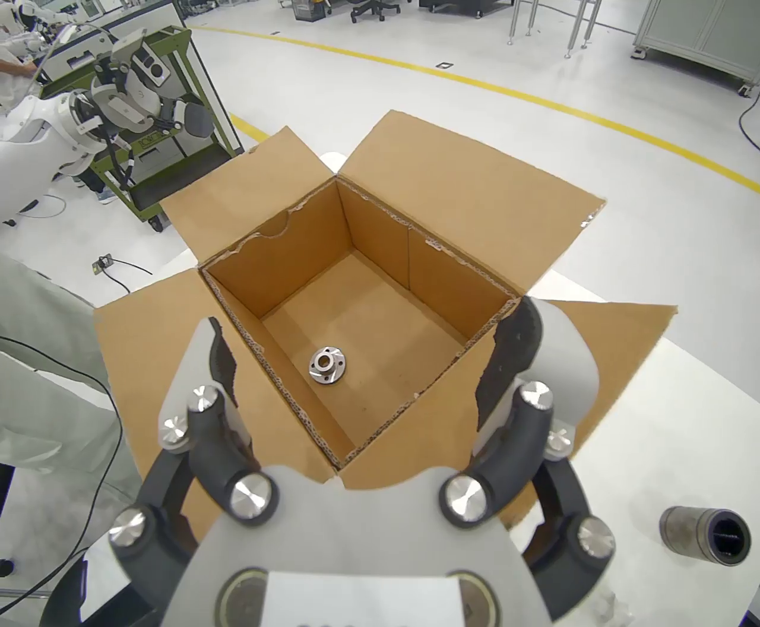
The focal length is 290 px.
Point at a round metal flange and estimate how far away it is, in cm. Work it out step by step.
Pixel: (328, 362)
Edges: (314, 378), (341, 351)
Apparent size = √((341 - 314)² + (378 - 351)²) = 38 px
Physical size ≈ 5.5 cm
Depth = focal length × physical size / apparent size = 290 × 5.5 / 38 = 42.0 cm
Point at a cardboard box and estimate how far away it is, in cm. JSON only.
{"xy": [399, 260], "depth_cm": 42.3}
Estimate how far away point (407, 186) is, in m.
0.344
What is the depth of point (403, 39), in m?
2.800
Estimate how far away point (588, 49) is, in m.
2.266
